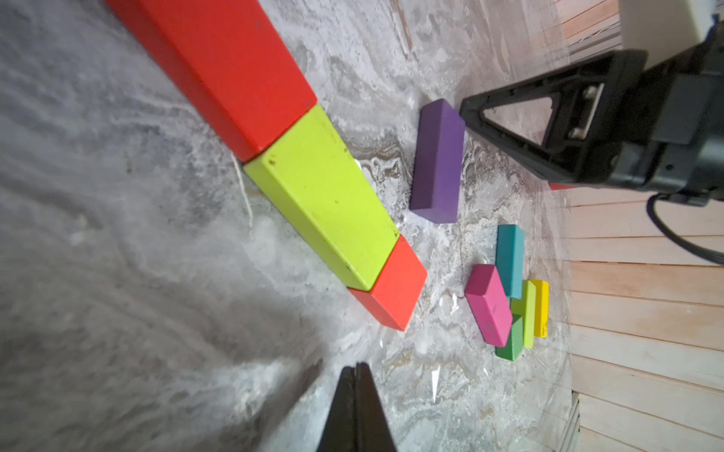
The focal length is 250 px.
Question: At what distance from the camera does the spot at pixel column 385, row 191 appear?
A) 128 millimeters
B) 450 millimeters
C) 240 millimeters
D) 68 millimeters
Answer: A

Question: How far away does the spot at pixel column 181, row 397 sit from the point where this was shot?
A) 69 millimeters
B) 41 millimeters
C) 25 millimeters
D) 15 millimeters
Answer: A

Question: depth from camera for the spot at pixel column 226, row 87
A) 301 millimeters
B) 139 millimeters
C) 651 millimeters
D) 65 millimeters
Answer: D

